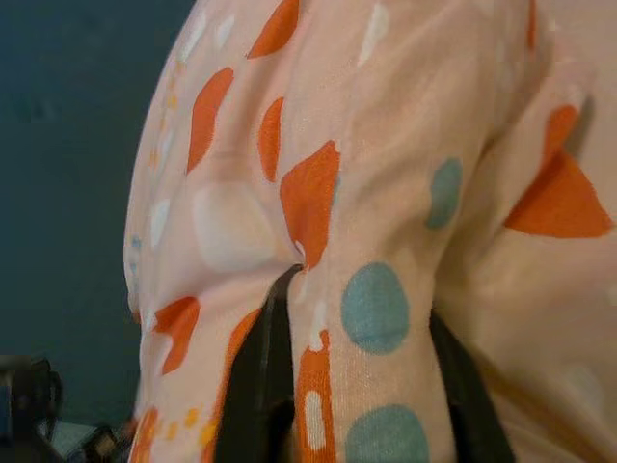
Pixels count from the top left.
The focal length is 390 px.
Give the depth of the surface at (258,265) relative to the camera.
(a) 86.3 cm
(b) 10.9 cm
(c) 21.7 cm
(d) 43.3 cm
b
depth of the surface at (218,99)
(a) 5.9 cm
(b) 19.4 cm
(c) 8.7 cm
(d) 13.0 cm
d
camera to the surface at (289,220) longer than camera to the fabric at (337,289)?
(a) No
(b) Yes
b
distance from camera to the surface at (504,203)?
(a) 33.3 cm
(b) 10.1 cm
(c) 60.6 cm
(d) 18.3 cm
b
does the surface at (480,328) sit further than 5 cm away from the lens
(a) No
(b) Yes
b
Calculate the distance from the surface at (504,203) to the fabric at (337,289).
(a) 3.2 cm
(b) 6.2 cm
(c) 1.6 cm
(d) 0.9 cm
b
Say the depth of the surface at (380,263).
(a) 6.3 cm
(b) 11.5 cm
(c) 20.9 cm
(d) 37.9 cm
a
